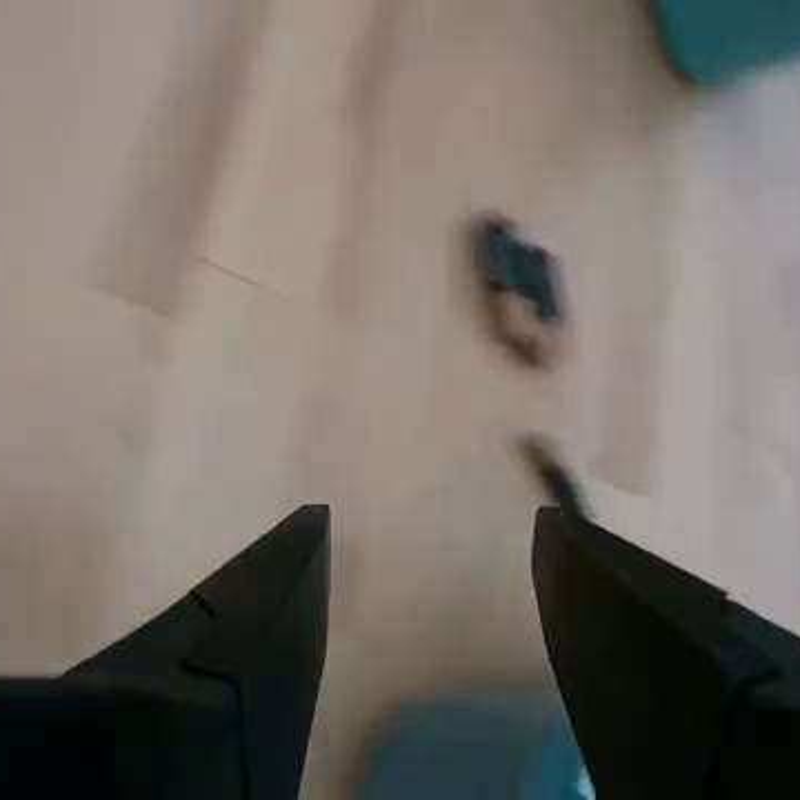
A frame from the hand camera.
- Looking at the image, how far left or right of the fingertips is the teal bin at x=727, y=36, in centimetres? Just the number. Use signs: + is right.
= 16.9
- Gripper frame: the teal bin at x=727, y=36's up/down offset from the tool axis, in centimetres? Just the number. Use signs: + is up.
= 10.3
- Along the approach direction, how far must the gripper still advance to reach the teal bin at x=727, y=36, in centimetres? Just the number.
= 30.6
